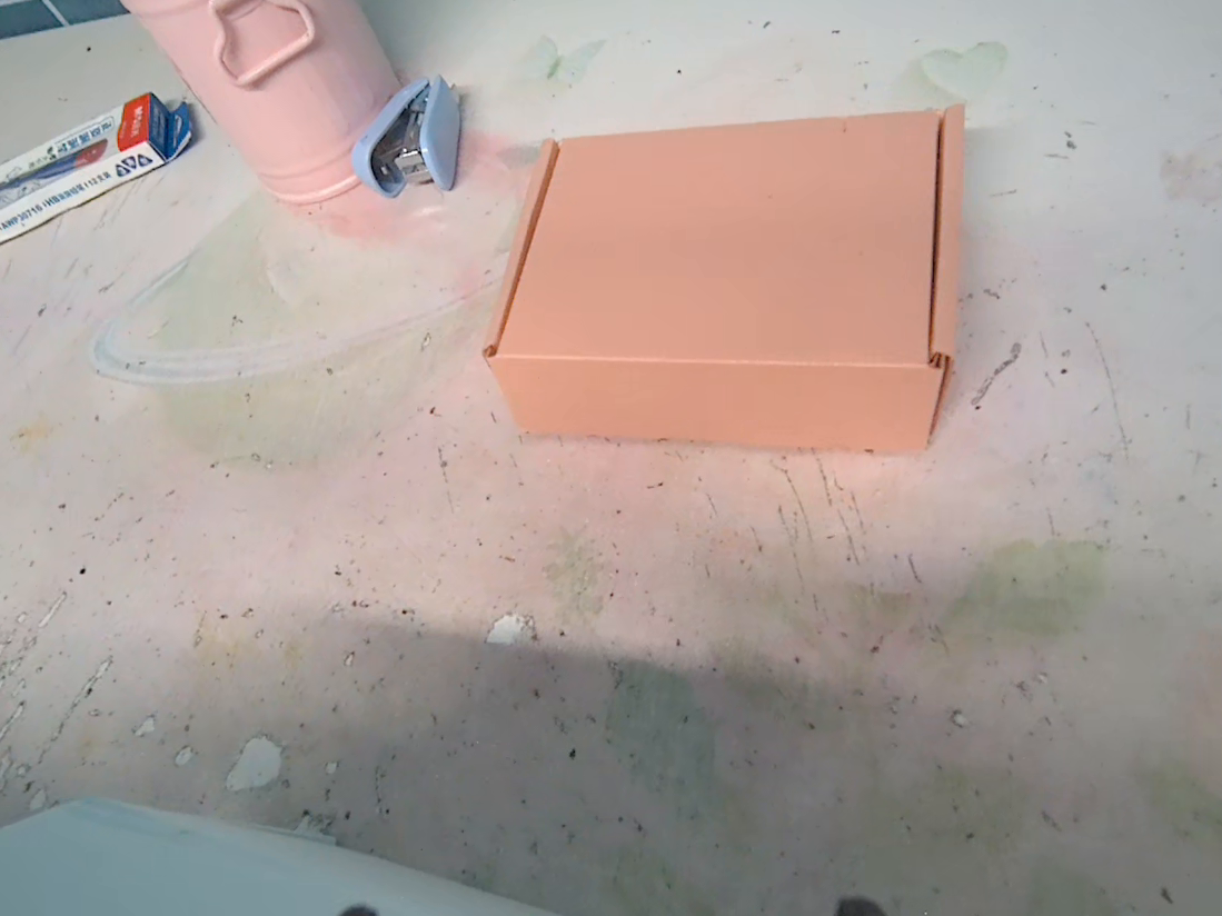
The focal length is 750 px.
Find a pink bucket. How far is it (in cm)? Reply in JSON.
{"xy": [242, 2], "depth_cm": 31.7}
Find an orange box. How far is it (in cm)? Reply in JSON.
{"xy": [732, 271], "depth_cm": 25.3}
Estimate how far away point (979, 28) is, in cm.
33.0
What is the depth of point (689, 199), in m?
0.27
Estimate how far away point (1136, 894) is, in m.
0.19
